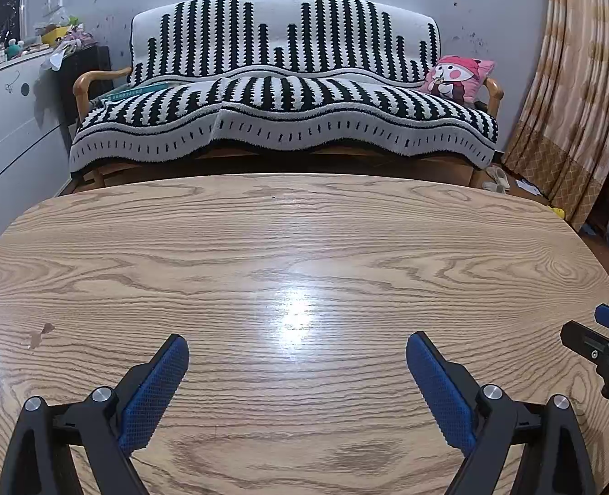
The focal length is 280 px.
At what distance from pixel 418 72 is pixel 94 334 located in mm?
1585

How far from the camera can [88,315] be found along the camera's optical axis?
21.1 centimetres

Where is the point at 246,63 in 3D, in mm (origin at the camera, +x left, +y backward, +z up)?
(254, -1058, 843)

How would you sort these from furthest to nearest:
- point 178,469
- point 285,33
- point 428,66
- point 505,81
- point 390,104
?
point 505,81 > point 428,66 > point 285,33 > point 390,104 > point 178,469

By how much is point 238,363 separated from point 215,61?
131.2 centimetres

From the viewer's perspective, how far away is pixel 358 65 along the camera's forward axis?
1.121 metres

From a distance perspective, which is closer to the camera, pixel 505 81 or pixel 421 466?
pixel 421 466

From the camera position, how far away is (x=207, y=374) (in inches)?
7.45

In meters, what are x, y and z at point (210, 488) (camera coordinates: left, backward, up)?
(0.060, -0.125, -0.157)

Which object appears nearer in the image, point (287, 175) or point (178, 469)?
point (178, 469)

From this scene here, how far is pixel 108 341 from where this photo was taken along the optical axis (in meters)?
0.196

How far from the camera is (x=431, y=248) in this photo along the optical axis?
313 millimetres

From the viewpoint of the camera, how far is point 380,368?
202mm

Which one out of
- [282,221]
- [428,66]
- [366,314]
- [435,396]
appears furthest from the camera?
[428,66]

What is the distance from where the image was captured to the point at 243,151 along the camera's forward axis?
83.6 cm

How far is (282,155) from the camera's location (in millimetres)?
870

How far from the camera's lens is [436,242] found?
321mm

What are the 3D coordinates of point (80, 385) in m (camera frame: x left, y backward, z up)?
(0.190, -0.159, -0.116)

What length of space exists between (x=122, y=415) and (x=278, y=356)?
0.518 ft

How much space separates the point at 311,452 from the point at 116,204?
40.6cm

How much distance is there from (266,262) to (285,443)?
0.569ft

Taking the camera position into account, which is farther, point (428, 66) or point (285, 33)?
point (428, 66)

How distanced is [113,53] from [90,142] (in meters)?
0.900
